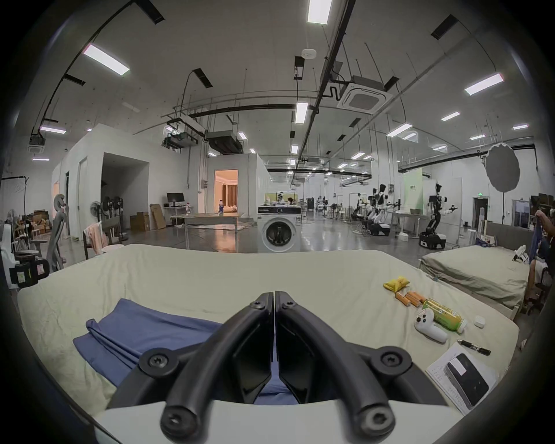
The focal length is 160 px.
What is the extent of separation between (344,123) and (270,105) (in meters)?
5.138

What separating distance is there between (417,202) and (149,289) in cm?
590.4

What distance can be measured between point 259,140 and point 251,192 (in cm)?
349.0

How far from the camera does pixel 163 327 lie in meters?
0.318

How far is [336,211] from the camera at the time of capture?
7.668 meters

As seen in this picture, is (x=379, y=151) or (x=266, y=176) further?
(x=266, y=176)

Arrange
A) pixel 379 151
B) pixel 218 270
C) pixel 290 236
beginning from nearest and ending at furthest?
pixel 218 270
pixel 290 236
pixel 379 151

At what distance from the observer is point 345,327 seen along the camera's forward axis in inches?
14.66

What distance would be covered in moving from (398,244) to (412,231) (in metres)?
2.094

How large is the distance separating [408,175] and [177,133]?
853.1cm

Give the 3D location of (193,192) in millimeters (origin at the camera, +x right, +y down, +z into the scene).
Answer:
(-3608, -1283, 6357)

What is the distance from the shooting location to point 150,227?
4.568 m

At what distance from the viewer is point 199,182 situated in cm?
638.9

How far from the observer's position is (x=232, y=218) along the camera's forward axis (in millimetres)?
2081

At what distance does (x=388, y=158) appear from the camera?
5.823 m

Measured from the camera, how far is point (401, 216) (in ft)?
12.903

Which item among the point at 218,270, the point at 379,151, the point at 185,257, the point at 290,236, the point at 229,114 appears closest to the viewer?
the point at 218,270

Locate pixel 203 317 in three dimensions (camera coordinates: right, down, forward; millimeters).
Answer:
(-220, 281, 403)

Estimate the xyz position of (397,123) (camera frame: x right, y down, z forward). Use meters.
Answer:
(5.923, -4.858, 5.696)

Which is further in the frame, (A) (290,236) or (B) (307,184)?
(B) (307,184)

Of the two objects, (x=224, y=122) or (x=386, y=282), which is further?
(x=224, y=122)

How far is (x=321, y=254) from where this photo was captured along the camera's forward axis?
3.318 ft

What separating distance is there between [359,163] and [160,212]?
31.456 ft
